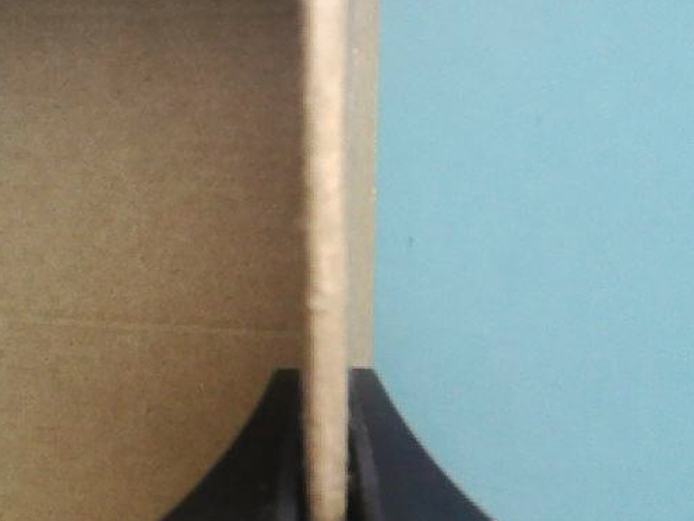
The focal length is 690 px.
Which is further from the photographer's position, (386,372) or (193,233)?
(386,372)

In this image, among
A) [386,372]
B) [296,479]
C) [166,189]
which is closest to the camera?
[296,479]

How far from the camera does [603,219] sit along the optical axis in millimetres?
329

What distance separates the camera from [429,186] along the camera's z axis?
1.066 feet

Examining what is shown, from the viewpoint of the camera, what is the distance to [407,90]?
33.0 cm

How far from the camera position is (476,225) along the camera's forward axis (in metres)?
0.32

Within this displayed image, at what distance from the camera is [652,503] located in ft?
1.02

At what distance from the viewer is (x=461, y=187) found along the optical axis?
326 millimetres

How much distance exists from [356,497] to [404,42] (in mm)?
283

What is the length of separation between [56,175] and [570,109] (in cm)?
24.9

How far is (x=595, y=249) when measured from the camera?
1.073 ft

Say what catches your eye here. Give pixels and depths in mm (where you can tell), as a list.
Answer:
- side wall [323, 214]
- teal-green cover [571, 214]: 328 mm

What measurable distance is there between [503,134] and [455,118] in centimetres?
2.4

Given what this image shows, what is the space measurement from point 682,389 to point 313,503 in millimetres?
279

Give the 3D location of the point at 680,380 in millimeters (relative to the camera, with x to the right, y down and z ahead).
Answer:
(149, 54, 321)

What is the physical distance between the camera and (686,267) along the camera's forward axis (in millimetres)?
329

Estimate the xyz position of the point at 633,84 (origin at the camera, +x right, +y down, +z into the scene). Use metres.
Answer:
(0.138, -0.085, 0.339)

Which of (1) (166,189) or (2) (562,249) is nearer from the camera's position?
(1) (166,189)
